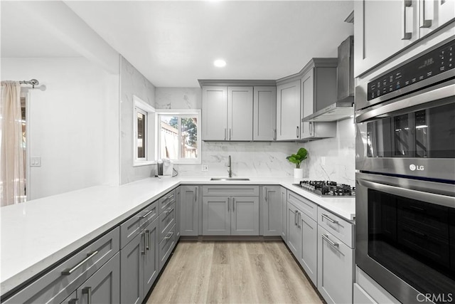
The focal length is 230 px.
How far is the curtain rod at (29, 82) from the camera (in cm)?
261.9
